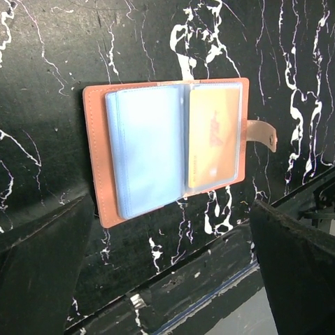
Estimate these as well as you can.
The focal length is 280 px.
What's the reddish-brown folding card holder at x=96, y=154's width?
10.0 centimetres, roughly.
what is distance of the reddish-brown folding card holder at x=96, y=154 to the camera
That's 19.4 centimetres.
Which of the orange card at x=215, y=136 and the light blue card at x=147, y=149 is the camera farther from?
The farther one is the orange card.
